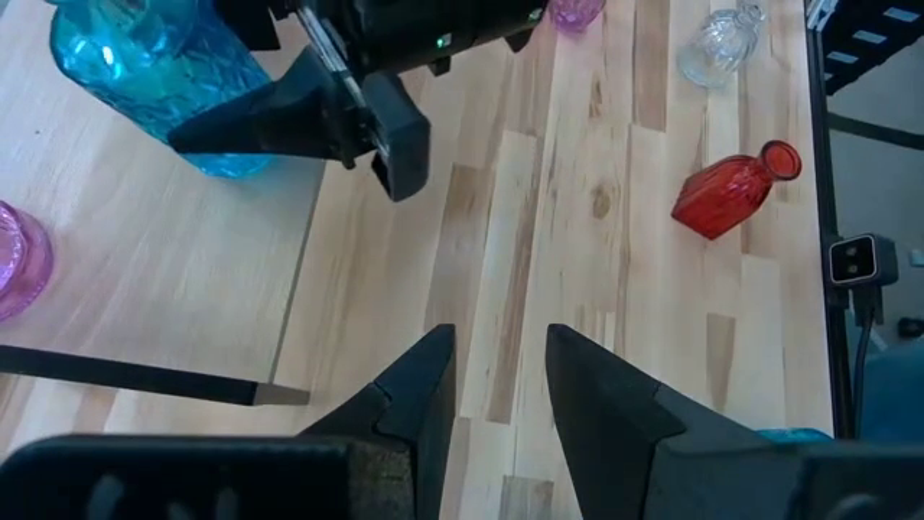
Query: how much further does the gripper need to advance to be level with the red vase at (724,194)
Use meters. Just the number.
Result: 0.330
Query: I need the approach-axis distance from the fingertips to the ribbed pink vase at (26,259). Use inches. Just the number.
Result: 4.5
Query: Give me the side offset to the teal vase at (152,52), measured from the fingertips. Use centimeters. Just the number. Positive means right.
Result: -13.0
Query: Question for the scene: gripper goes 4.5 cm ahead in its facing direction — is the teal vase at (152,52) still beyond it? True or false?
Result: true
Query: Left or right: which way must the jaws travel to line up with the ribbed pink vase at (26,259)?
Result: left
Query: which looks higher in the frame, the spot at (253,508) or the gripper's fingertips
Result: the gripper's fingertips
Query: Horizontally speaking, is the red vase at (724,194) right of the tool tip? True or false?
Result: true
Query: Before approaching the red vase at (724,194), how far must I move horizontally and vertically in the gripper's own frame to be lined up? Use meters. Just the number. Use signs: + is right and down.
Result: 0.227, 0.030
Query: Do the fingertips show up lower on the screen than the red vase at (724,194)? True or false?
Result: true
